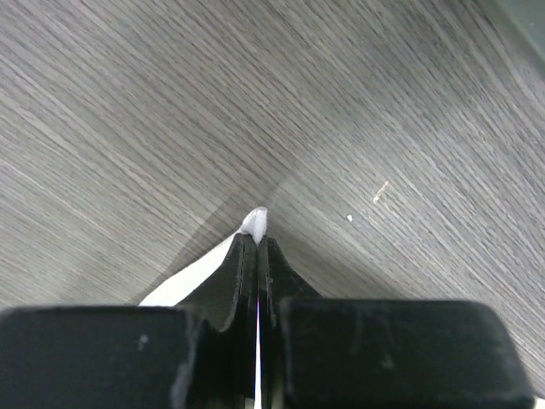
need distance the surface at (167, 46) to the surface at (261, 252)
Report lengths in millimeters. Format: JSON
Answer: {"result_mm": 80}
the surface at (287, 86) or the surface at (535, 342) nearer to camera
Format: JSON
Answer: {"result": "surface at (287, 86)"}
which is nearer, the surface at (283, 127) or the surface at (170, 0)
Format: JSON
Answer: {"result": "surface at (170, 0)"}
Please report the distance between the lens and the surface at (78, 0). Report lengths in millimeters. Format: JSON
Answer: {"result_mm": 120}
depth from camera for the surface at (167, 46)
Report lengths in millimeters. Format: JSON
Answer: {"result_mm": 128}
How far off is the surface at (261, 252) from whoever took this picture, in millimeters? Format: JSON
Answer: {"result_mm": 120}
How far does the surface at (78, 0) sit from the surface at (535, 342), in millimeters? Format: JSON
Answer: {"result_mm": 275}
